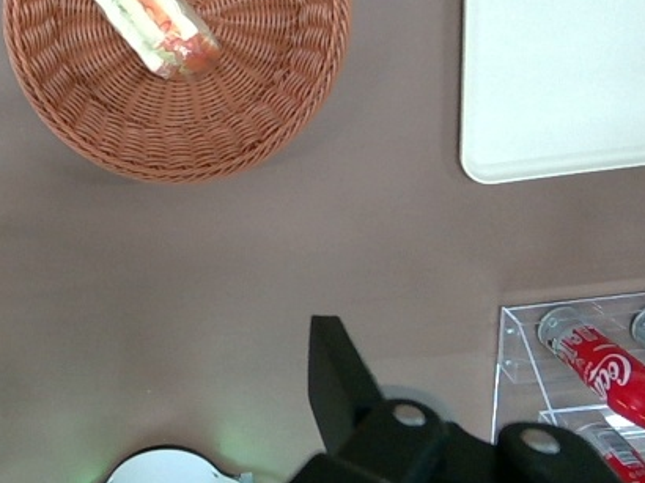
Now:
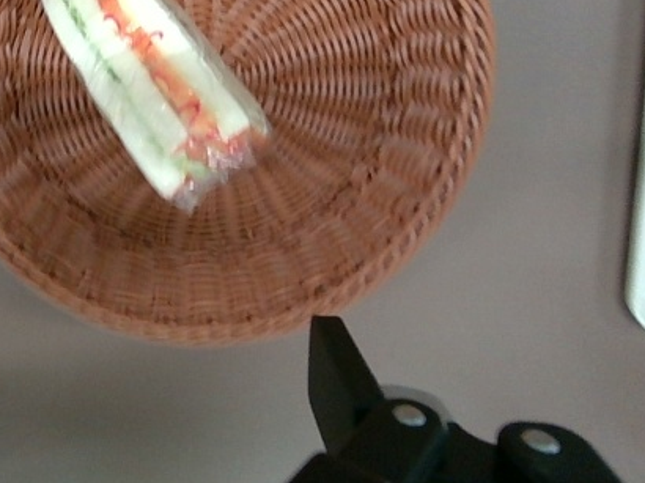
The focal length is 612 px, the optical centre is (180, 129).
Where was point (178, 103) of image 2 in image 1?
[159, 21]
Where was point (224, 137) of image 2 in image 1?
[184, 38]
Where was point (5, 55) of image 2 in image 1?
[51, 2]
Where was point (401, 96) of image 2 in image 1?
[303, 24]
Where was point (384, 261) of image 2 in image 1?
[290, 127]
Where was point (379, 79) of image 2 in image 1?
[289, 13]
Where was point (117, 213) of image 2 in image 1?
[124, 103]
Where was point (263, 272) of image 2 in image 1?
[218, 139]
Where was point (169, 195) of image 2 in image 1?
[154, 71]
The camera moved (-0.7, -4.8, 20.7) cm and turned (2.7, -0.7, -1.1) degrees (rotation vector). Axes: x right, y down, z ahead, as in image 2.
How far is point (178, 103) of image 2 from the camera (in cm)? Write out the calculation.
Same point in image 1: (159, 21)
Lens distortion: small
Corrected for the turn = (159, 21) rotated by (-2.7, 0.7, 1.1) degrees = (168, 50)
Parallax in y = 50 - 103 = -53 px
Pixels from centre = 50 - 129 = -79 px
Depth = (focal length * move down - pixels from centre * move ahead) / parallax = (612 * (-4.8) - (-79) * 20.7) / (-53) = (-2937.6 - (-1635.3)) / (-53) = -1302.3 / (-53) = 24.6 cm
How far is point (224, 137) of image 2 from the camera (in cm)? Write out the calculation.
Same point in image 1: (184, 38)
Lens distortion: small
Corrected for the turn = (184, 38) rotated by (-2.7, 0.7, 1.1) degrees = (193, 67)
Parallax in y = 67 - 137 = -70 px
Pixels from centre = 67 - 129 = -62 px
Depth = (focal length * move down - pixels from centre * move ahead) / parallax = (612 * (-4.8) - (-62) * 20.7) / (-70) = (-2937.6 - (-1283.4)) / (-70) = -1654.2 / (-70) = 23.6 cm
